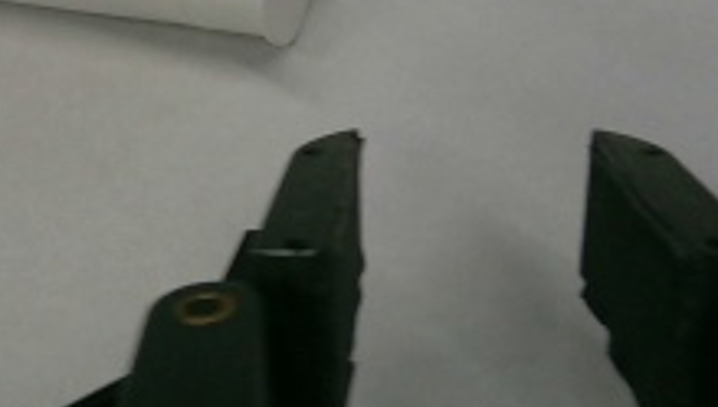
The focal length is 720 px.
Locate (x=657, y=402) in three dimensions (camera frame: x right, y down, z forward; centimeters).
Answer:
(3.3, 2.2, 7.8)

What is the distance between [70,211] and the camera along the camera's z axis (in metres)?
0.138

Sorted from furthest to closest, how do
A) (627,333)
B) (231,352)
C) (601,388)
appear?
1. (601,388)
2. (627,333)
3. (231,352)

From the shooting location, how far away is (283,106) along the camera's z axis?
143 millimetres

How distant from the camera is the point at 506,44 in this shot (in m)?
0.144

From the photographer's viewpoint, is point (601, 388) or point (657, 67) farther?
point (657, 67)

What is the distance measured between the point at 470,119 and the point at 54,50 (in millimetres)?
90

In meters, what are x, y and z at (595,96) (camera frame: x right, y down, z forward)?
(0.047, -0.021, 0.136)

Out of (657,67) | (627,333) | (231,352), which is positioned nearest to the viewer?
(231,352)

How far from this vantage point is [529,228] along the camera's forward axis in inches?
4.96

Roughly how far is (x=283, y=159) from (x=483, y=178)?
3.8cm

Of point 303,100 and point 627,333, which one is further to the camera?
point 303,100

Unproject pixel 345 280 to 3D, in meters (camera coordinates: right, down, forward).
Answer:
(-0.001, 0.008, 0.080)

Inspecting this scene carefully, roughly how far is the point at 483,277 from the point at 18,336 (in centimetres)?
8.0

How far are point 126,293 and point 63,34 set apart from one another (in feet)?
0.210

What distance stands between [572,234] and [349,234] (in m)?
0.058

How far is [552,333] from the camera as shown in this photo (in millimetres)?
118

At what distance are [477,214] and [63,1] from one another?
99mm

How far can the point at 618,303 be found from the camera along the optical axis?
0.086m

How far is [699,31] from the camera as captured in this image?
0.459ft

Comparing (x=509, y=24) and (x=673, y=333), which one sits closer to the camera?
(x=673, y=333)

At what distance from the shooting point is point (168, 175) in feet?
0.456

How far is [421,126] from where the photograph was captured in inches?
5.42
